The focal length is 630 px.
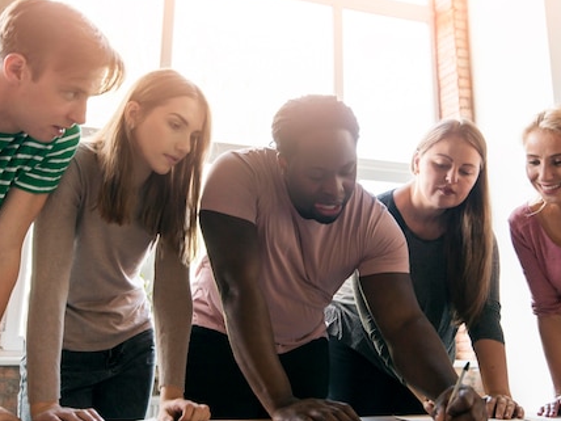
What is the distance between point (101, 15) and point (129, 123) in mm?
2666

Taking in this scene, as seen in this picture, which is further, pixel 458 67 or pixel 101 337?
pixel 458 67

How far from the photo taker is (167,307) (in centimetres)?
125

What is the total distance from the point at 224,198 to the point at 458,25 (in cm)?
373

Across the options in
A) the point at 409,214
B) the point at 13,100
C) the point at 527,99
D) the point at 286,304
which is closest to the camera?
the point at 13,100

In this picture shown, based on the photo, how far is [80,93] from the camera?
1090 mm

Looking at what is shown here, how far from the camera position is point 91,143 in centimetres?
136

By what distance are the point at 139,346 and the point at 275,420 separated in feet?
1.71

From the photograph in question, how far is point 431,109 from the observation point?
178 inches

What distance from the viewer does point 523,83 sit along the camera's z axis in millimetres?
3846

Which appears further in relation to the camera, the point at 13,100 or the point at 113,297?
the point at 113,297

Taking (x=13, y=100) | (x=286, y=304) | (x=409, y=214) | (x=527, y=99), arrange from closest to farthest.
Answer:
(x=13, y=100) → (x=286, y=304) → (x=409, y=214) → (x=527, y=99)

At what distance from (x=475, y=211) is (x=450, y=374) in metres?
0.57

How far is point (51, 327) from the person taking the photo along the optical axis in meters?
1.06

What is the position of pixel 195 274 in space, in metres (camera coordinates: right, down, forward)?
(-0.22, 0.16, 1.61)

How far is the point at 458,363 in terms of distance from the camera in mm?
3870

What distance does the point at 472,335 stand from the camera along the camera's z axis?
160 cm

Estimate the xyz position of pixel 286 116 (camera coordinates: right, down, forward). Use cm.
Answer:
(1, -20, 133)

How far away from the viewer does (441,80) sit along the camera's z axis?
4546 mm

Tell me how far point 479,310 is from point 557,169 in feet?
1.42

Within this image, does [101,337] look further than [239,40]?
No

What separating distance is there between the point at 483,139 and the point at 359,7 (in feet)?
10.5

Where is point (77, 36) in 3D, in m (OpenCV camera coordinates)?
(-0.34, -0.29, 1.07)
